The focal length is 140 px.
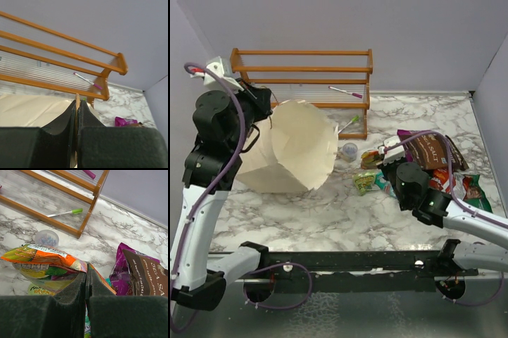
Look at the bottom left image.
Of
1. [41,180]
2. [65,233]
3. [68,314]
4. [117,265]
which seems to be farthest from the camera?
[41,180]

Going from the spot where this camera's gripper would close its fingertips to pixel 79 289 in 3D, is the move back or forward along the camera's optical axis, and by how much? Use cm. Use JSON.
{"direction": "back", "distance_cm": 5.9}

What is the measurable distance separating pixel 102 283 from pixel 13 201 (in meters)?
0.471

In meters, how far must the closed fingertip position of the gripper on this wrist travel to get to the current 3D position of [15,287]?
0.253

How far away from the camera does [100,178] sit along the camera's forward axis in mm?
343

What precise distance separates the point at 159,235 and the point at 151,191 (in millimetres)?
180

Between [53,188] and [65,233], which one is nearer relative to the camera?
[65,233]

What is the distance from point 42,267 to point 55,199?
1.435 ft

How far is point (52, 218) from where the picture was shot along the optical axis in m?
0.426

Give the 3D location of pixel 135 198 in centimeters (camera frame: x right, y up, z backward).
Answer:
(21.8, 23.6, -57.1)

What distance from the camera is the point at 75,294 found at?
0.081m

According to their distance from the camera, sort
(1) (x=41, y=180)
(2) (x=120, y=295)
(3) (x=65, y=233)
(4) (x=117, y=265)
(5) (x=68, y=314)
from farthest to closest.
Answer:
(1) (x=41, y=180) → (3) (x=65, y=233) → (4) (x=117, y=265) → (2) (x=120, y=295) → (5) (x=68, y=314)

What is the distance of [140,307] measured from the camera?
32 millimetres

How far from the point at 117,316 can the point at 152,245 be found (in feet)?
1.828

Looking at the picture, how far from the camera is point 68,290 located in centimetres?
8.8

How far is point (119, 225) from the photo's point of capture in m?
0.529

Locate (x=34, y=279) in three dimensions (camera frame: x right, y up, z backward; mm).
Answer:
(-50, -26, -142)

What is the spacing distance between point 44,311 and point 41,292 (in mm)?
314

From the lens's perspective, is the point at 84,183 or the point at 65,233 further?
the point at 65,233

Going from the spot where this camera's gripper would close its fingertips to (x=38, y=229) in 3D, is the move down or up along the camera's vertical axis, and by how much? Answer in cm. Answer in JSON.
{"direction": "up", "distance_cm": 9.1}

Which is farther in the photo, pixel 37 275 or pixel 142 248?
pixel 142 248

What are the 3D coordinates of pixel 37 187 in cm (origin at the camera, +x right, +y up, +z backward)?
(-17.0, 24.4, -51.5)

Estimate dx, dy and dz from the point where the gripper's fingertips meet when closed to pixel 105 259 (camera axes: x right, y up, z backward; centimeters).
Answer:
(6.3, 0.3, -28.5)

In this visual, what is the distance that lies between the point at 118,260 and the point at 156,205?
360 millimetres

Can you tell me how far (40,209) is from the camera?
46.7cm

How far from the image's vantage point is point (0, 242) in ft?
1.239

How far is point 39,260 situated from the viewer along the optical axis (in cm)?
12.6
